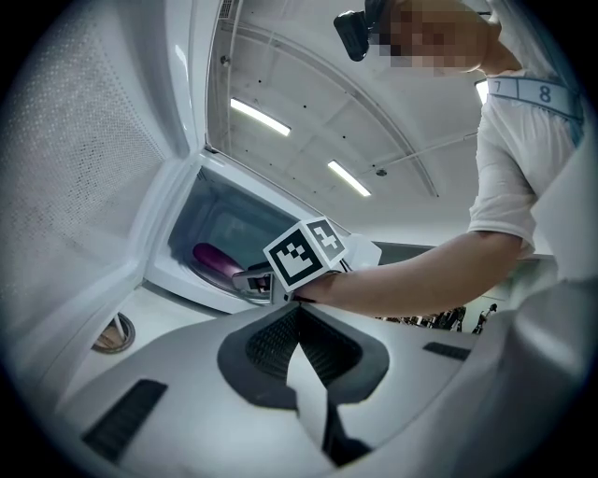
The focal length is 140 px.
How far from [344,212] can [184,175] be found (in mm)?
5609

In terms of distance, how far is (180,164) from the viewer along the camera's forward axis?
13.7cm

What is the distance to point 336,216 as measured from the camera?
5.650m

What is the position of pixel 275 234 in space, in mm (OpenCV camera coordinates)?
(-86, -10, 505)

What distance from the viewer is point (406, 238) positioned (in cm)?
301.0

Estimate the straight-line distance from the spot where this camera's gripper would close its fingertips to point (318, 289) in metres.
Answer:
0.065

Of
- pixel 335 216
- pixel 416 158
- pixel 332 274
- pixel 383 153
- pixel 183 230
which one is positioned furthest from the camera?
pixel 335 216

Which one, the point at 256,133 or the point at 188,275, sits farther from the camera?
the point at 256,133

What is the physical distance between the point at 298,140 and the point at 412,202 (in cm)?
335.7

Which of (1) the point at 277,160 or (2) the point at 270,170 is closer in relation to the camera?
(1) the point at 277,160

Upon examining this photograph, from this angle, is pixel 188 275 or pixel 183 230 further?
pixel 183 230

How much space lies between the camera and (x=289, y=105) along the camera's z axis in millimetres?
2291

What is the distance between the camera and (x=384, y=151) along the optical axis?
8.012 feet

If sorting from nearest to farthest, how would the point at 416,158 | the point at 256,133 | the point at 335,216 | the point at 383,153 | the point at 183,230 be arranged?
the point at 183,230, the point at 416,158, the point at 383,153, the point at 256,133, the point at 335,216

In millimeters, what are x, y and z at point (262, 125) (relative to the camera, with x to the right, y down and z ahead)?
(-954, -2900, 3029)

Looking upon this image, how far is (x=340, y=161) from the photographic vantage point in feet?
11.038

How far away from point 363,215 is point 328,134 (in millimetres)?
2771

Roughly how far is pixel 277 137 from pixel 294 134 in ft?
1.804

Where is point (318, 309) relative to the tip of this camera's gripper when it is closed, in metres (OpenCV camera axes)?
(0.006, -0.001, -0.015)

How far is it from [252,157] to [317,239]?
5651mm

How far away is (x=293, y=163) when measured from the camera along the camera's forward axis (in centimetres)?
421.5

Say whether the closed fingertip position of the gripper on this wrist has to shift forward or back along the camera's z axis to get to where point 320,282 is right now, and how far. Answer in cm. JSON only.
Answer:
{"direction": "forward", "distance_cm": 6.3}

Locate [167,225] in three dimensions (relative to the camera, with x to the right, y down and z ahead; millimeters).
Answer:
(-203, -19, 172)

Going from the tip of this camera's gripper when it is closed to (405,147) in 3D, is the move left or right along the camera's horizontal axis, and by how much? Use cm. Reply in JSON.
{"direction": "right", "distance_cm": 191.3}

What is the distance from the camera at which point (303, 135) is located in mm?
3002

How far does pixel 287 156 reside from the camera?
13.012 ft

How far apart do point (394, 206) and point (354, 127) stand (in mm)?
2402
